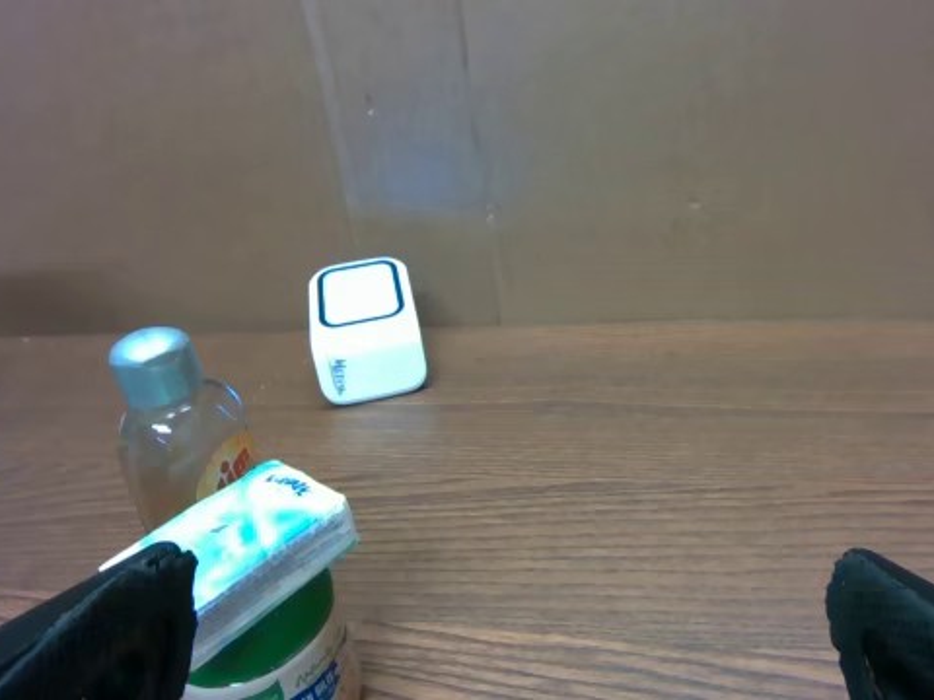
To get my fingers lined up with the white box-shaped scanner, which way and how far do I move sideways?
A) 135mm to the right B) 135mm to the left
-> B) 135mm to the left
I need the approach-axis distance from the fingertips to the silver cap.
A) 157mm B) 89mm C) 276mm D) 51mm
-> A) 157mm
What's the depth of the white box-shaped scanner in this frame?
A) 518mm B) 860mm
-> A) 518mm
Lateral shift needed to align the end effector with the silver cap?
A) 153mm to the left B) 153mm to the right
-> A) 153mm to the left
